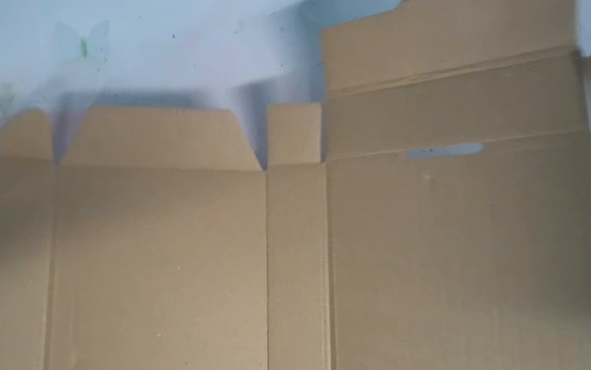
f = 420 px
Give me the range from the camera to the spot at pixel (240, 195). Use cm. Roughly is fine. 29 centimeters.
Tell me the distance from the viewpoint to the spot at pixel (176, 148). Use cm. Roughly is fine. 28 centimeters.
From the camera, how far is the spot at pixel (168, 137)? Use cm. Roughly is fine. 28 centimeters.
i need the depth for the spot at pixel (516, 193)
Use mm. 253 millimeters.
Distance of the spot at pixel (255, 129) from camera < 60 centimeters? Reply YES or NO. YES.
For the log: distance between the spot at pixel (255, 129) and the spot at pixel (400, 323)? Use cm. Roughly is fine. 16 centimeters.
